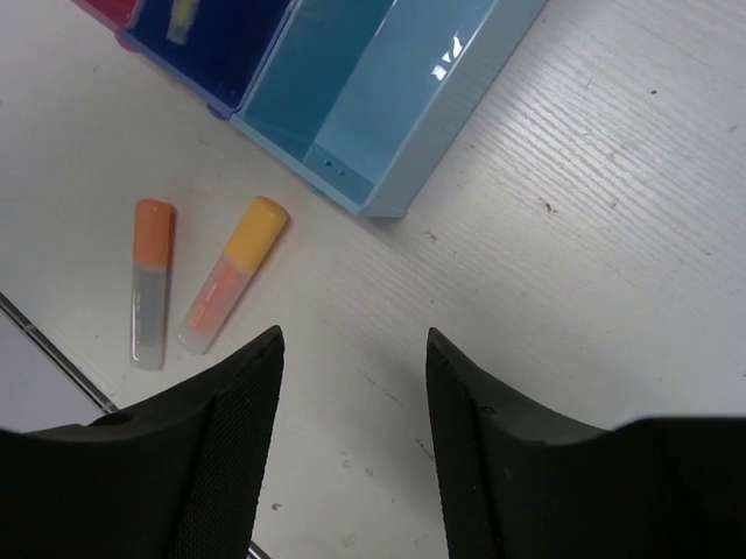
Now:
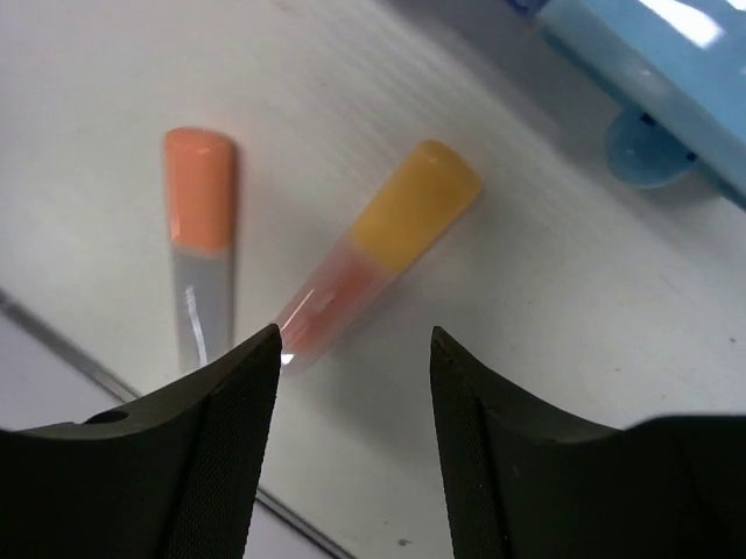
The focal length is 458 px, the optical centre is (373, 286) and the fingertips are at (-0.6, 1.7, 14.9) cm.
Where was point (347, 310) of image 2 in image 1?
[225, 297]
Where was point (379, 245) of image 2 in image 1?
[237, 252]
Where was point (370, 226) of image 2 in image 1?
[234, 245]
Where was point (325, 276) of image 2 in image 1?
[213, 276]
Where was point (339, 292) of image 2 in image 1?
[219, 284]
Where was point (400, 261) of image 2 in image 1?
[251, 263]
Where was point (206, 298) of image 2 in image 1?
[150, 298]
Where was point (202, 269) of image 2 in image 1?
[149, 279]
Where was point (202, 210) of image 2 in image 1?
[151, 241]
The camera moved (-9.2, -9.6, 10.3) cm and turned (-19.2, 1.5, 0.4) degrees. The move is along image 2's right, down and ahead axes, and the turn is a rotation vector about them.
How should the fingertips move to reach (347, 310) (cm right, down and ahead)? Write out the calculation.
Match in image 1: (225, 297)
Lens distortion: small
Without the rotation = (225, 297) rotated by (19.2, -1.5, -0.4) degrees = (203, 139)
Shift in y = 139 - 310 = -171 px
Pixels from centre = 139 - 286 = -147 px
Depth = (focal length * move down - pixels from centre * move ahead) / shift = (458 * (-9.6) - (-147) * 10.3) / (-171) = (-4396.8 - (-1514.1)) / (-171) = -2882.7 / (-171) = 16.9 cm
Right of the camera = (x - centre x) * depth / focal length = (347 - 373) * 16.9 / 458 = -1.0 cm
Down from the camera = (y - centre y) * depth / focal length = (310 - 286) * 16.9 / 458 = 0.9 cm
Offset = (right, down, depth) - fingertips = (-1.0, 0.9, 16.9) - (-0.6, 1.7, 14.9) = (-0.4, -0.8, 2.0) cm
Between the fingers? no
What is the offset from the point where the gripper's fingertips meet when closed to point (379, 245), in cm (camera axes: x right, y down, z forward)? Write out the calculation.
Match in image 1: (237, 252)
Lens distortion: small
Without the rotation = (237, 252) rotated by (19.2, -1.5, -0.4) degrees = (210, 87)
Shift in x = 210 - 379 = -169 px
Pixels from centre = 210 - 373 = -163 px
Depth = (focal length * move right - pixels from centre * move ahead) / shift = (458 * (-9.2) - (-163) * 10.3) / (-169) = (-4213.6 - (-1678.9)) / (-169) = -2534.7 / (-169) = 15.0 cm
Right of the camera = (x - centre x) * depth / focal length = (379 - 373) * 15.0 / 458 = 0.2 cm
Down from the camera = (y - centre y) * depth / focal length = (245 - 286) * 15.0 / 458 = -1.3 cm
Offset = (right, down, depth) - fingertips = (0.2, -1.3, 15.0) - (-0.6, 1.7, 14.9) = (0.8, -3.0, 0.1) cm
Between the fingers? no
